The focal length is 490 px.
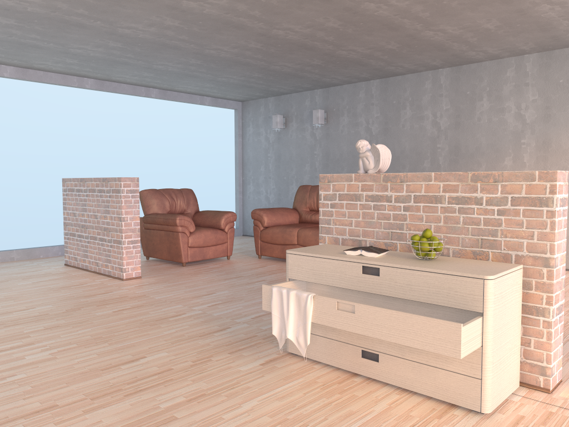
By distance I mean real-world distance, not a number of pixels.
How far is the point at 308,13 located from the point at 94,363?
326cm

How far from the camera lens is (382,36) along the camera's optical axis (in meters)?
4.98

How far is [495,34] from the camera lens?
493 cm

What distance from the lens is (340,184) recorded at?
312 cm

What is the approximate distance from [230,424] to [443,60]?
5.27 metres

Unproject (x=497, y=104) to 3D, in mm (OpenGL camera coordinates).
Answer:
(2582, 1323, -5970)

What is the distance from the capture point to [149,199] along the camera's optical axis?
6279 millimetres

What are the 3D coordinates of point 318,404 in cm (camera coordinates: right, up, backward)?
(16, -87, -224)

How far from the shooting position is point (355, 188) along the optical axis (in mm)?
3045

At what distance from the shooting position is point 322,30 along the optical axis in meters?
4.77

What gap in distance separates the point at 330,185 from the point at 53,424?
1.99 m

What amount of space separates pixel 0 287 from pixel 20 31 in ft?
8.15

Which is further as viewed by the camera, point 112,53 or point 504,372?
point 112,53

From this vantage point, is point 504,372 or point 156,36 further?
point 156,36

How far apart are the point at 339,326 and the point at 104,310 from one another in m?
2.29

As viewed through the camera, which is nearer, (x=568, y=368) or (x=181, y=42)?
(x=568, y=368)

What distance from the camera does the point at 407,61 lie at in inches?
238

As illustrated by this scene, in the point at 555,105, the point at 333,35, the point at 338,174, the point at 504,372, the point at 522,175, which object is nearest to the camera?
the point at 504,372

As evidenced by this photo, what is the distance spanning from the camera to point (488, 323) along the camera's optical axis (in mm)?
2078

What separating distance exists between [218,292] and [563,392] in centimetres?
289

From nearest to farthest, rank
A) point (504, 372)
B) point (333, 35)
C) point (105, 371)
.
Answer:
point (504, 372), point (105, 371), point (333, 35)

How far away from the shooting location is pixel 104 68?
20.9 feet

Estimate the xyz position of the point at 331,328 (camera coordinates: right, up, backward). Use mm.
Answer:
(252, -616, -2647)
